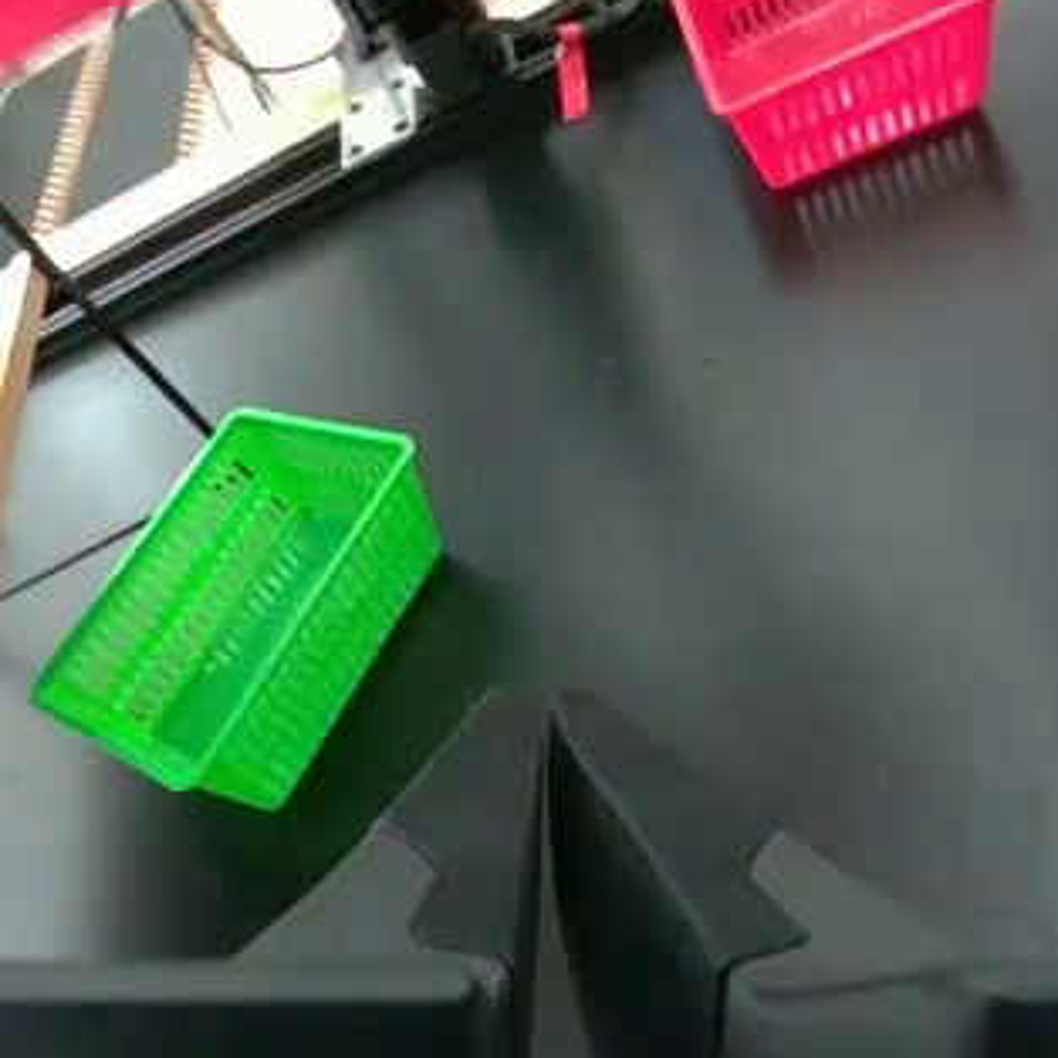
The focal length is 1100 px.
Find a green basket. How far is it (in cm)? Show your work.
Pixel: (204, 670)
Edges: (150, 526), (370, 665)
Apparent span = √((370 − 150)² + (665 − 526)²) = 260 px
Real span ≈ 12.2 cm
Depth = focal length × real span ÷ apparent span = 1100 × 12.2 ÷ 260 = 51.6 cm
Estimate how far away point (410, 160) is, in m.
0.726
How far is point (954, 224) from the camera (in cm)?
49.4
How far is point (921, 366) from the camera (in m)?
0.456
